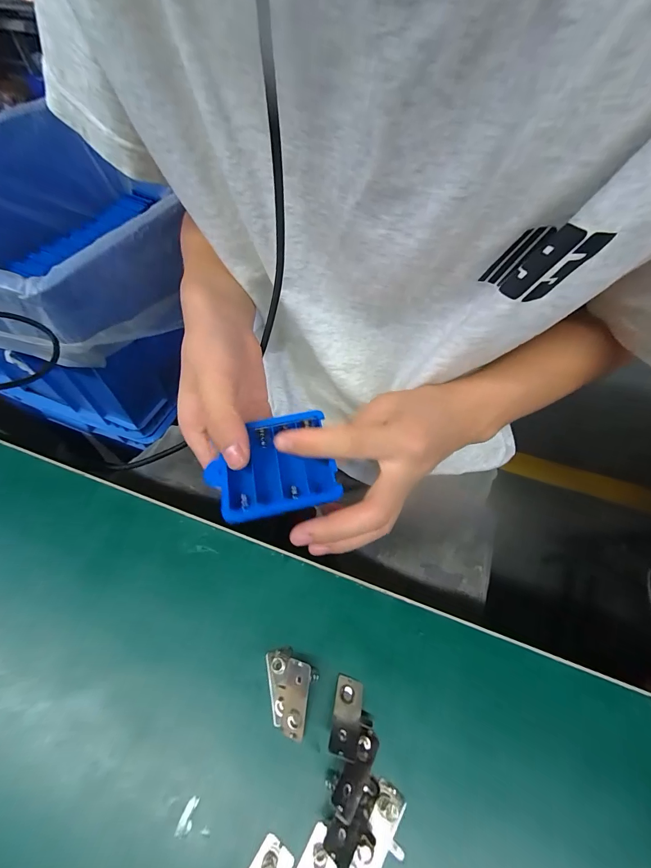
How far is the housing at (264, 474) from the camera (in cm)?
21.2
